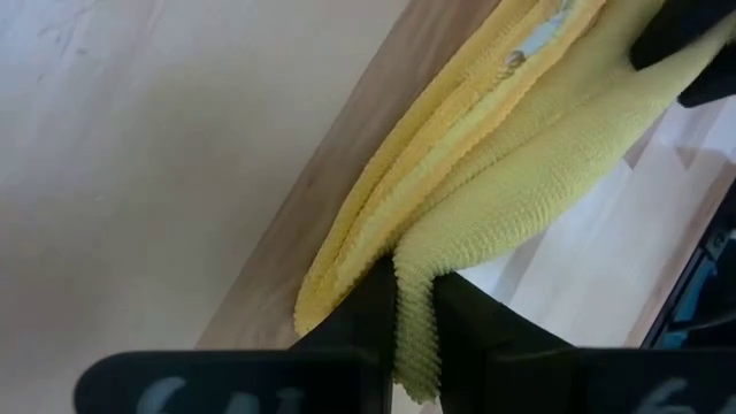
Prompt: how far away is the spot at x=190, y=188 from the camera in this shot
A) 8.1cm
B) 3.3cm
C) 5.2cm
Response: A) 8.1cm

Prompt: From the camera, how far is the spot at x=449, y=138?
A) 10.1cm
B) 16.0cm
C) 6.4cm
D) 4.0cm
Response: A) 10.1cm

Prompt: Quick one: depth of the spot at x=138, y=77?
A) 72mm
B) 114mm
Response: A) 72mm

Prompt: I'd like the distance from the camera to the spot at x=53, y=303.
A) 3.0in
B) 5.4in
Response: A) 3.0in

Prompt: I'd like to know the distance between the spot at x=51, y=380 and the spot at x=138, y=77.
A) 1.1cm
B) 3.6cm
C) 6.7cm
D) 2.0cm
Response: C) 6.7cm

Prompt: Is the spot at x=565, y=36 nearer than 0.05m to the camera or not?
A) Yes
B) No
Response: B) No

